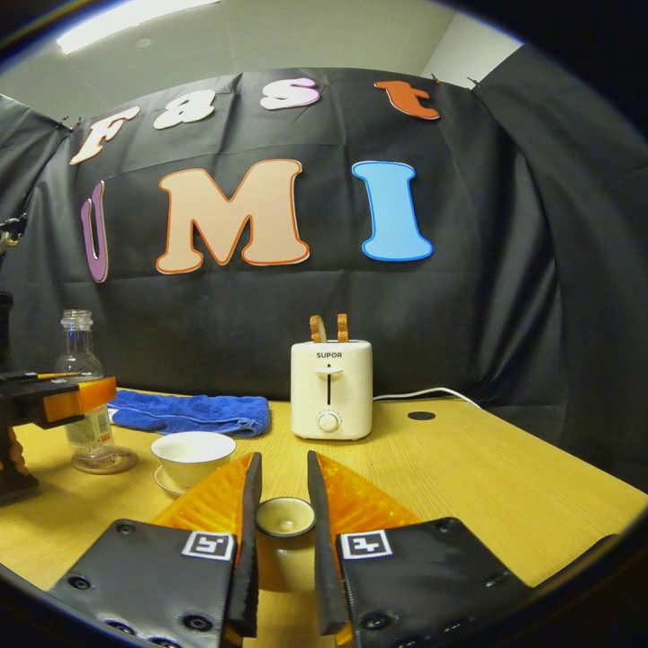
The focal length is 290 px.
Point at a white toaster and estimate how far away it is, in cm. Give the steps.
Position in the image: (333, 385)
Endpoints: (291, 390), (373, 390)
Span in the image = 373 - 291 = 82 px
Actual span ~ 12.4 cm
Distance from the camera = focal length * actual span / span in the image = 290 * 12.4 / 82 = 43.9 cm
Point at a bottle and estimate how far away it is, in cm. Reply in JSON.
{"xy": [89, 433], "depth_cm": 25.8}
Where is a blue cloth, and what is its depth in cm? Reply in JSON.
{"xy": [233, 415], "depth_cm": 47.1}
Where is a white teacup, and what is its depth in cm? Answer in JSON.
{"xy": [193, 453], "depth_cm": 26.2}
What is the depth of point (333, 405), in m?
0.402
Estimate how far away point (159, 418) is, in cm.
44.9
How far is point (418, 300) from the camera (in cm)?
57.9
